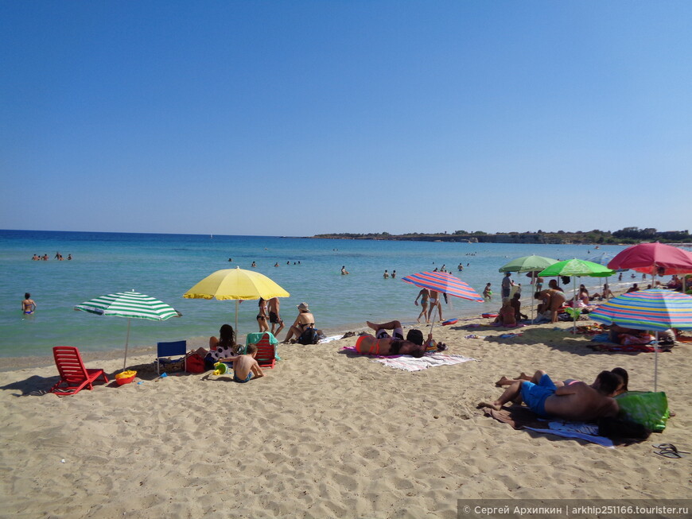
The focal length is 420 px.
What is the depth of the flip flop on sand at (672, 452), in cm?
409.0
